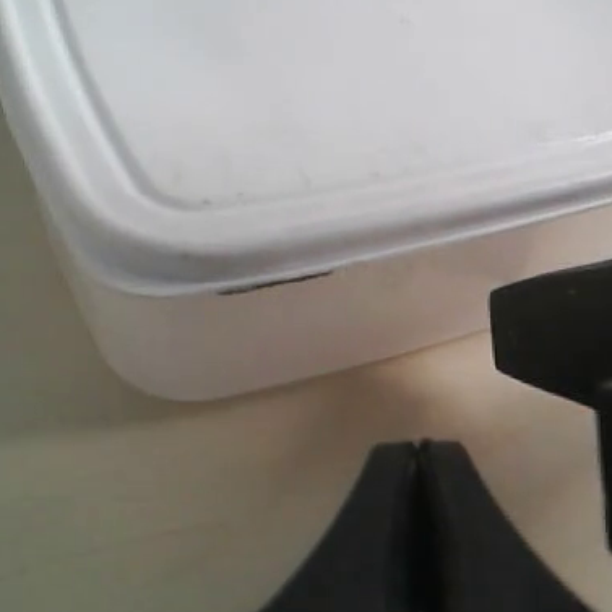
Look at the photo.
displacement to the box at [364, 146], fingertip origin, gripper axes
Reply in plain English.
I'd say 11mm to the left, 40mm up and 72mm forward.
